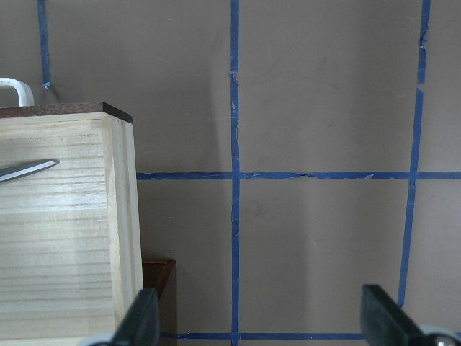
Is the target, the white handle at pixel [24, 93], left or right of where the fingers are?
left
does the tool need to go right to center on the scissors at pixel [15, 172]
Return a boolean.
false
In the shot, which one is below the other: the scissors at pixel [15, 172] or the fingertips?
the fingertips
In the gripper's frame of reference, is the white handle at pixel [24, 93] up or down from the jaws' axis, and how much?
up: 11.9 centimetres
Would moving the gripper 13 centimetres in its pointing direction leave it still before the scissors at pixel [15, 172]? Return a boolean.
true
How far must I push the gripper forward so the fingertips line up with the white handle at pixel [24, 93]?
16.4 centimetres
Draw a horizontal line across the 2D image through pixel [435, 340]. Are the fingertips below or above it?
above
